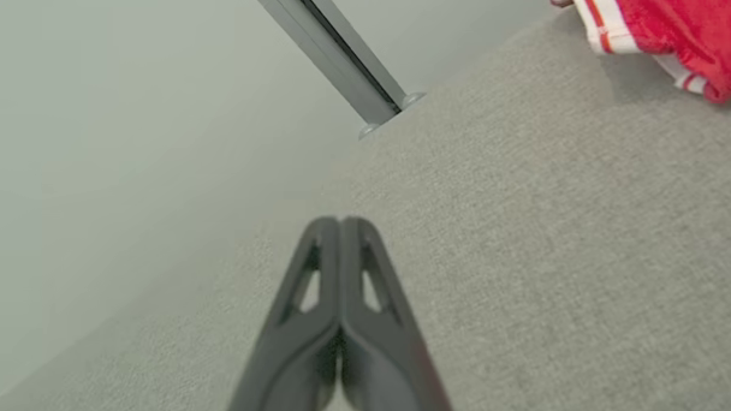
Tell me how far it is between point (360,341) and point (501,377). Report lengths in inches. Best guess: 6.3in.
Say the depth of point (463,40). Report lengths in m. 0.707m.
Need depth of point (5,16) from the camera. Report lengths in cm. The camera is 67.6cm from point (5,16).
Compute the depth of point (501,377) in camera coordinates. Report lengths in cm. Roughly 21.8cm from the viewpoint.
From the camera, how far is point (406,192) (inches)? Its depth is about 13.7in.
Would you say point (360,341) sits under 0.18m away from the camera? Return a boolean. True
